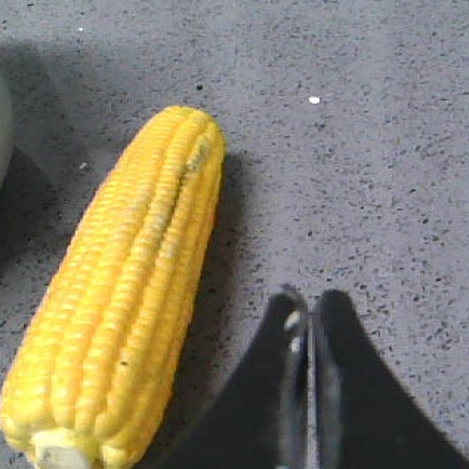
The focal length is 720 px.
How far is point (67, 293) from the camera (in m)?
0.23
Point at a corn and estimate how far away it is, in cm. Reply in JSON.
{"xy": [88, 383], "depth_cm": 20.4}
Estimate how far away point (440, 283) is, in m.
0.27
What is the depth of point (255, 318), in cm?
27.0
